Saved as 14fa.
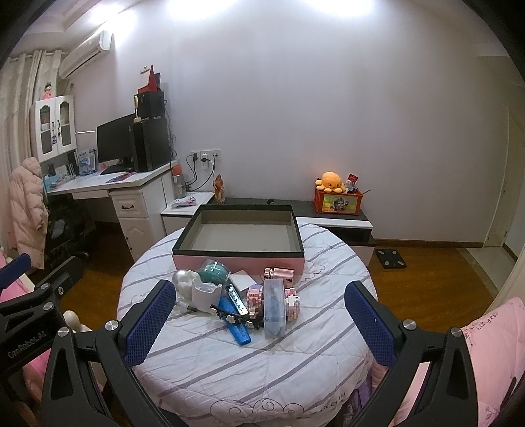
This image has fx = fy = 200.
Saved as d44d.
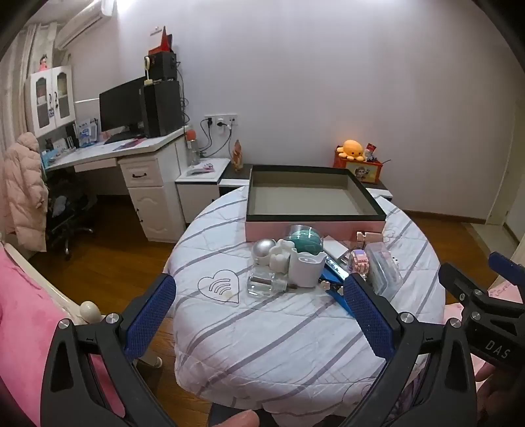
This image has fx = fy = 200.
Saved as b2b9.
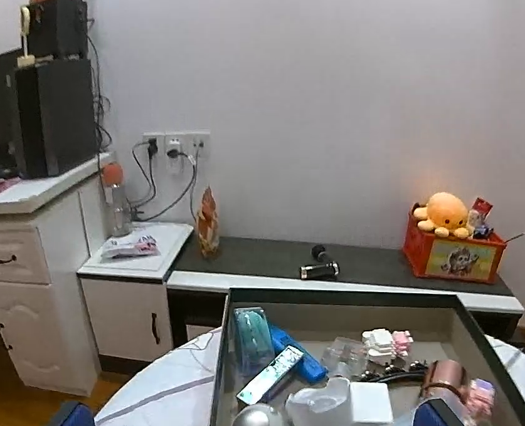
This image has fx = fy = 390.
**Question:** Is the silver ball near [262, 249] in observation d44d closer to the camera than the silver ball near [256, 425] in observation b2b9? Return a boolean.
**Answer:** false

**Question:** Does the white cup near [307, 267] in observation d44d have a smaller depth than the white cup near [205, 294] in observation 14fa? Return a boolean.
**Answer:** true

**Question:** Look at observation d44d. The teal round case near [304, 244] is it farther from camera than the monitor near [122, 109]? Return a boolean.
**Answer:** false

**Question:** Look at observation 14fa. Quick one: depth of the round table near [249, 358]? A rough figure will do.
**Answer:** approximately 10 in

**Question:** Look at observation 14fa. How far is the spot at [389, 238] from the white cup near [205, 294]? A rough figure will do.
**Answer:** approximately 73 in

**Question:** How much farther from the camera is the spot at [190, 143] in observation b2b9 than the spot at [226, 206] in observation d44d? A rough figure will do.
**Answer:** 34 in

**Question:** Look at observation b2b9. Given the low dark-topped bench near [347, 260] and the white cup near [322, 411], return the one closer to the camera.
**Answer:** the white cup

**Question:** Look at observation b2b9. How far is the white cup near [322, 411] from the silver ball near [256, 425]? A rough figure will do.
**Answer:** approximately 2 in

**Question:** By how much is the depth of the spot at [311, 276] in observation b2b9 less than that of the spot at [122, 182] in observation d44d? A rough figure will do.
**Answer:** 23 in

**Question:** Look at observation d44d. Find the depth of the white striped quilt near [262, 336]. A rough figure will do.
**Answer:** approximately 9 in

